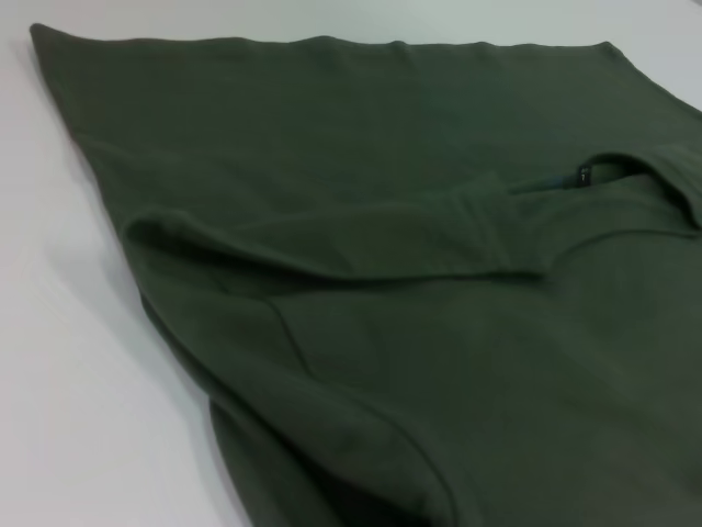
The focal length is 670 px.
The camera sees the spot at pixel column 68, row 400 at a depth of 234mm.
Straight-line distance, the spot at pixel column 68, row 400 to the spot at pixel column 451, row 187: 244mm.
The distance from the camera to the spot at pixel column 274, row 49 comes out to 480mm.
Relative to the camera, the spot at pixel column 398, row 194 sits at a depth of 374mm.
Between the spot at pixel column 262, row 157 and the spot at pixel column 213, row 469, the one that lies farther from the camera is the spot at pixel column 262, row 157.
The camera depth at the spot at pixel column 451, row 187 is 394mm.
